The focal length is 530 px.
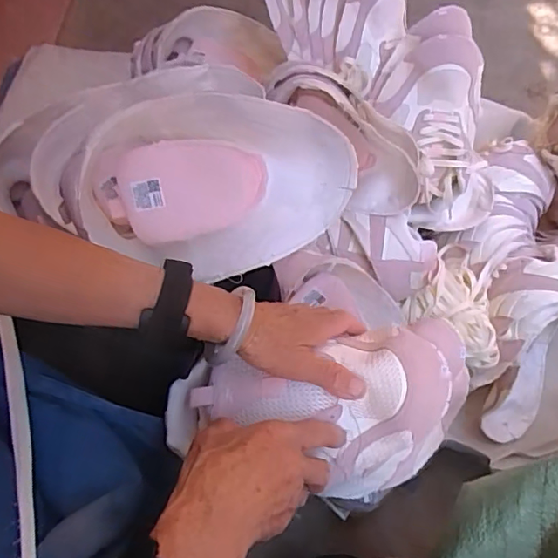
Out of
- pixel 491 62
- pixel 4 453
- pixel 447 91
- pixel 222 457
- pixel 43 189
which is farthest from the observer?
pixel 491 62

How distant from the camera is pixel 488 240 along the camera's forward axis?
777 mm

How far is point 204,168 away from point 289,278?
0.588ft

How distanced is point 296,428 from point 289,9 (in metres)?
0.566

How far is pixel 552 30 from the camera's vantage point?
1.198 m

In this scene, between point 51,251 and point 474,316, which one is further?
point 474,316

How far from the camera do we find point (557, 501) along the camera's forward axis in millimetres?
419

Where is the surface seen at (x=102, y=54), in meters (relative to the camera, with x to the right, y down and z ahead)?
(-0.400, -0.508, 1.208)

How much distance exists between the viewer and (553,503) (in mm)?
421

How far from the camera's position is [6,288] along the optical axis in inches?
13.99

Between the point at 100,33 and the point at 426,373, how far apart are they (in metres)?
1.335

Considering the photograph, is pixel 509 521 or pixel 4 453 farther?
pixel 509 521

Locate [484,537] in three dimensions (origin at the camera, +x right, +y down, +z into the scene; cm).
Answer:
(17.3, 21.7, 44.9)

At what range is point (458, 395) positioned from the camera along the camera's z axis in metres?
0.539

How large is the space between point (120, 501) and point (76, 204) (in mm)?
225

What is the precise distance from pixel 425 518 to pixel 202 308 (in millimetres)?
508

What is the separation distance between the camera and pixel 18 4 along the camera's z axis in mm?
1407

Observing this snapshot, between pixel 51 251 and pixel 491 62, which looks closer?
pixel 51 251

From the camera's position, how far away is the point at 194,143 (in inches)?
17.52

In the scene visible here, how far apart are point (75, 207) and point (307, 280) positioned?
0.313 metres

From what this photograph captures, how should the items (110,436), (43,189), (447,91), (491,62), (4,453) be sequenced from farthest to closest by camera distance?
(491,62), (447,91), (43,189), (110,436), (4,453)

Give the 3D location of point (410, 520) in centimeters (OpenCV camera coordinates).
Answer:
(17.7, 32.7, 72.0)

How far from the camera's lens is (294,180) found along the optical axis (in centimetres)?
46.5
